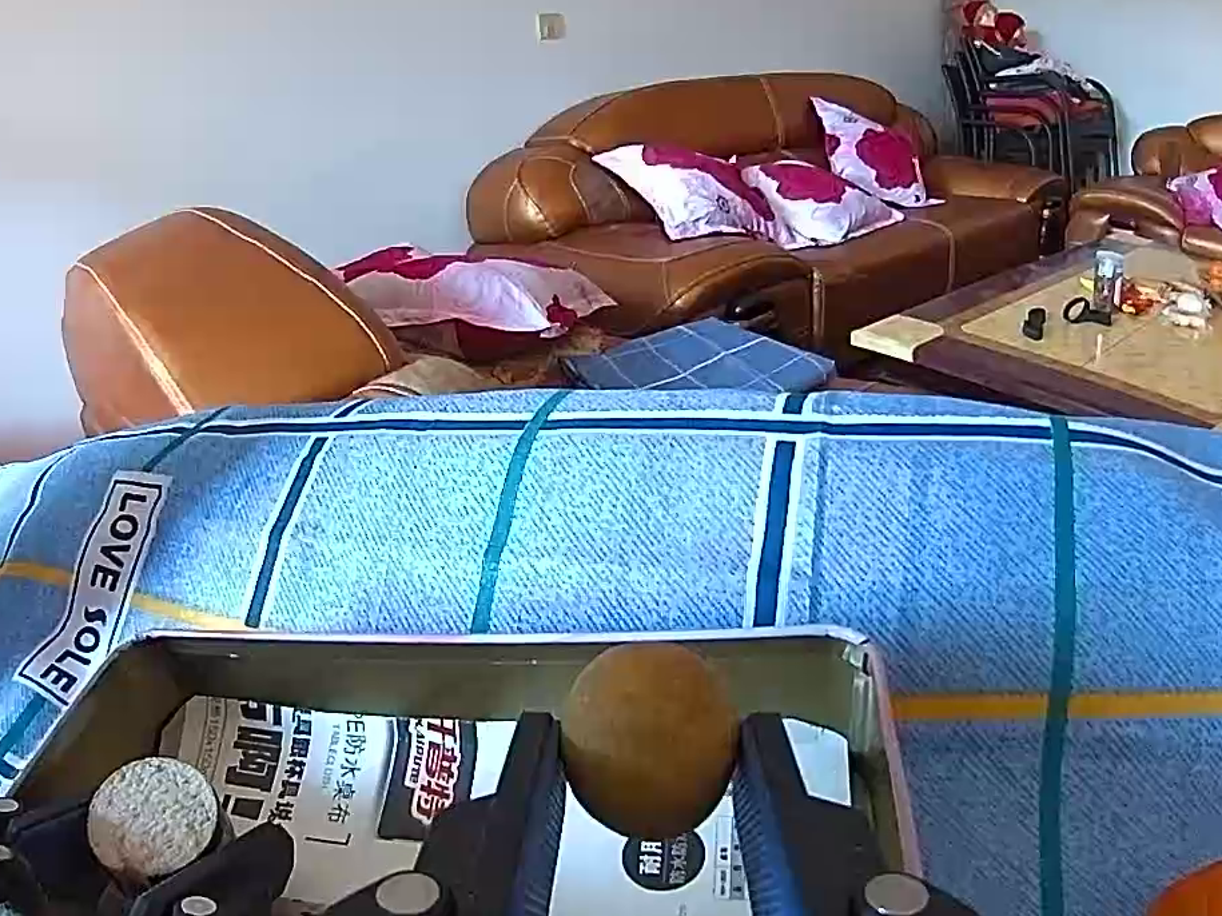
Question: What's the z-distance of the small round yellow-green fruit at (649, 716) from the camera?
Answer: approximately 11.0 cm

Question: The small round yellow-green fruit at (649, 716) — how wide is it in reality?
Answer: approximately 2.4 cm

